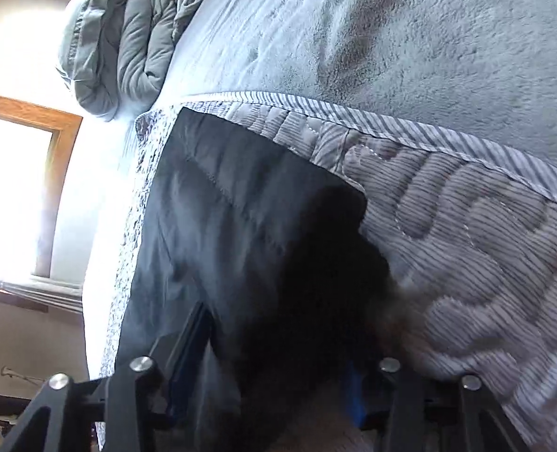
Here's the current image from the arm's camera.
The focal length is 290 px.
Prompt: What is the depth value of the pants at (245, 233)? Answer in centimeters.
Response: around 9.3 centimeters

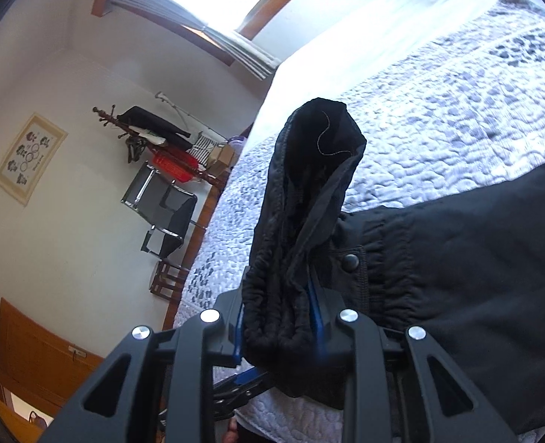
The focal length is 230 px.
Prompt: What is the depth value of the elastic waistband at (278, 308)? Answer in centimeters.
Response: around 9.0 centimeters

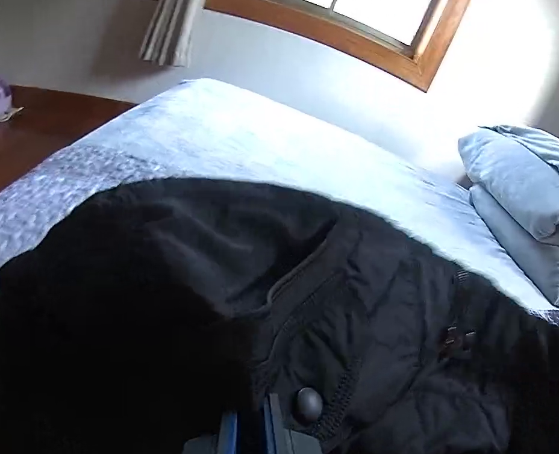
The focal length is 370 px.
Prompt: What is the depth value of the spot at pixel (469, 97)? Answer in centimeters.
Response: around 186.8 centimeters

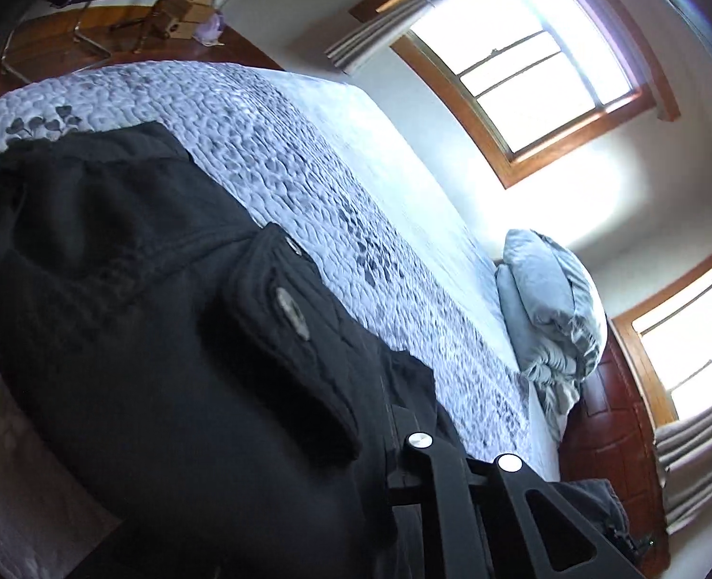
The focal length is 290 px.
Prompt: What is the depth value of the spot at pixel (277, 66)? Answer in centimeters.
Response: around 155.3 centimeters

